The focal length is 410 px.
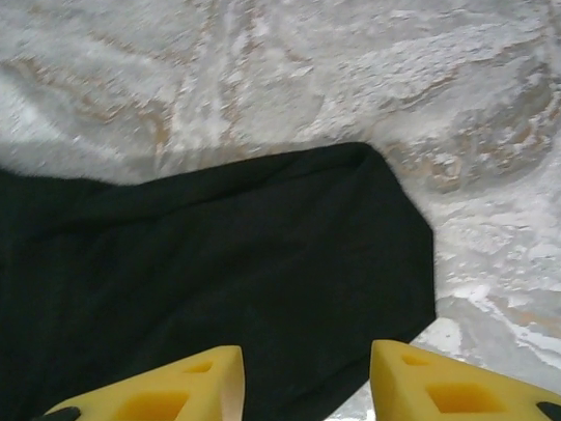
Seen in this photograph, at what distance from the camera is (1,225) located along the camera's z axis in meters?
0.240

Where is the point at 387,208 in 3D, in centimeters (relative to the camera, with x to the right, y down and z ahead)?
(6.4, -0.1, 24.1)

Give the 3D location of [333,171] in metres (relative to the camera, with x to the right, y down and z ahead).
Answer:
(0.033, -0.024, 0.248)

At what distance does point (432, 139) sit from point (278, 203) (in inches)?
4.05

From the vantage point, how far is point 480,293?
0.237 meters

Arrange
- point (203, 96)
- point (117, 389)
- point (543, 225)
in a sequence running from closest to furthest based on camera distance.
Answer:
point (117, 389) < point (543, 225) < point (203, 96)

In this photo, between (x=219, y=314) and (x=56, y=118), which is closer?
(x=219, y=314)

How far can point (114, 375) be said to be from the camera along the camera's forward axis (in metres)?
0.238

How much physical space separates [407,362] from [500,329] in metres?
0.193

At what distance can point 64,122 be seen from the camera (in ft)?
0.923

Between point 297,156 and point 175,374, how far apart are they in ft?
0.614

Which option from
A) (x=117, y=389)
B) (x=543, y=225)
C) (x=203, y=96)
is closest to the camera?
(x=117, y=389)

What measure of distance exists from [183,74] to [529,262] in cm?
24.8

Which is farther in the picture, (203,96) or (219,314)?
(203,96)

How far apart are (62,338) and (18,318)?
0.028 m

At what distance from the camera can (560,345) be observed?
22.9 cm

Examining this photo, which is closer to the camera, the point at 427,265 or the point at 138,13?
the point at 427,265

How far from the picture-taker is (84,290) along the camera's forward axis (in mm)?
244

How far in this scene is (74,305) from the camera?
242 millimetres

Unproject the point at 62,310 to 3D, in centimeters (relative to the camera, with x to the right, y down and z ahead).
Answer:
(-12.6, 5.8, 24.1)

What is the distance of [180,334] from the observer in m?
0.237

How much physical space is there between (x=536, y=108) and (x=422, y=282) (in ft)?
0.414

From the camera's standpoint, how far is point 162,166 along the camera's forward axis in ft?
0.885
